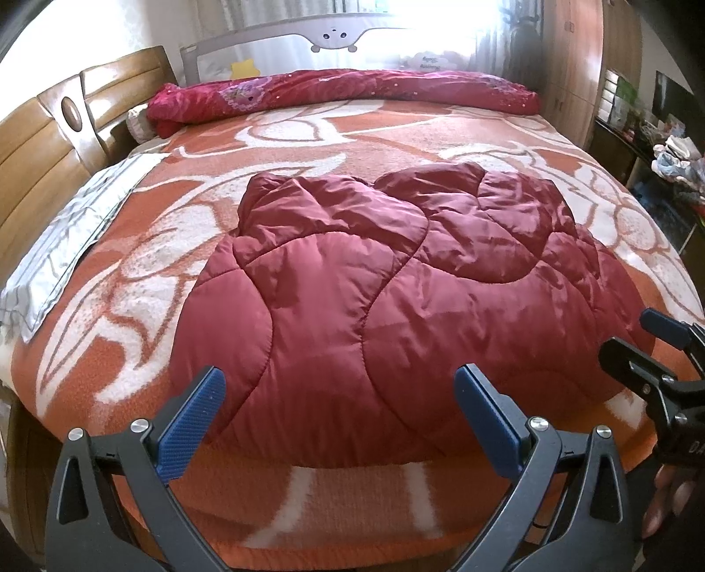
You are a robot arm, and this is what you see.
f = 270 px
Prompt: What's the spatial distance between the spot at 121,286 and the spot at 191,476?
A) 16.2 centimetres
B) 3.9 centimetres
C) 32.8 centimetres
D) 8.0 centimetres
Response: C) 32.8 centimetres

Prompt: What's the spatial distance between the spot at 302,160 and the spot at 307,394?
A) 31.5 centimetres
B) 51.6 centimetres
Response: B) 51.6 centimetres

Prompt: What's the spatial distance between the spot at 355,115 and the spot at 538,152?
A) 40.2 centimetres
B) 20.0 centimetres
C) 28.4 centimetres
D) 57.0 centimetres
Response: D) 57.0 centimetres

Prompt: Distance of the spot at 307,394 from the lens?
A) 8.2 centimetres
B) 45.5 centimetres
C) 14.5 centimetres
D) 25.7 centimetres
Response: C) 14.5 centimetres

